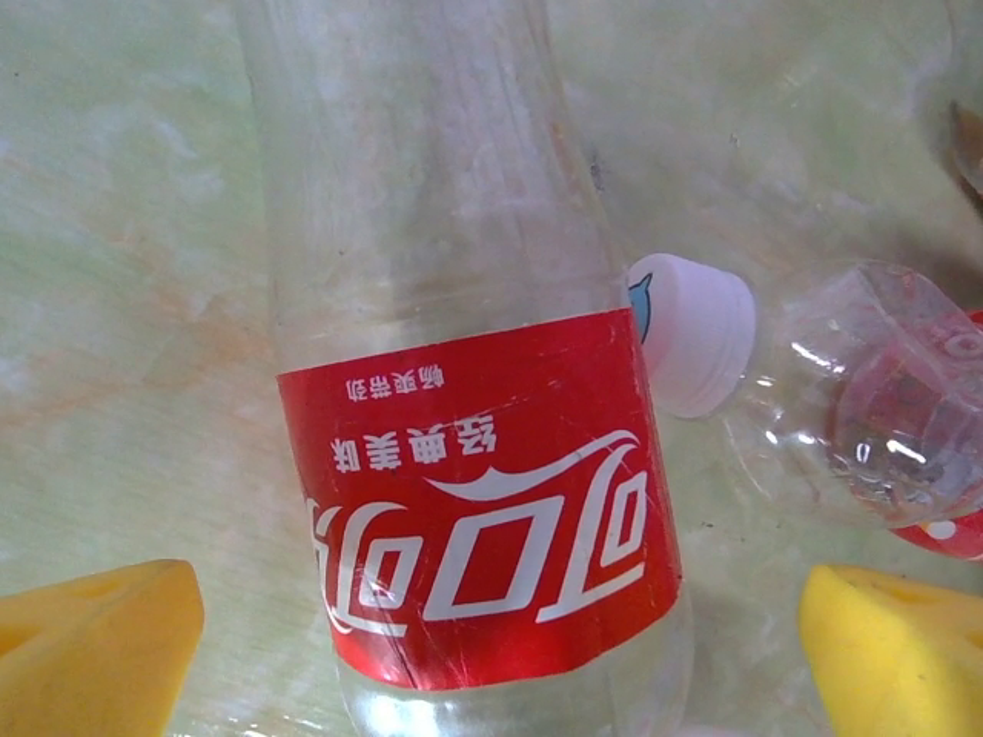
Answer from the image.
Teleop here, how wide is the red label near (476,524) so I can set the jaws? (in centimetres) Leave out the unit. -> 5.3
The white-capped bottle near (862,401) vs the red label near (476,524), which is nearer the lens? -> red label
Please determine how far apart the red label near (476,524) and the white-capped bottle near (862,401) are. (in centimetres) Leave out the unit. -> 9.0
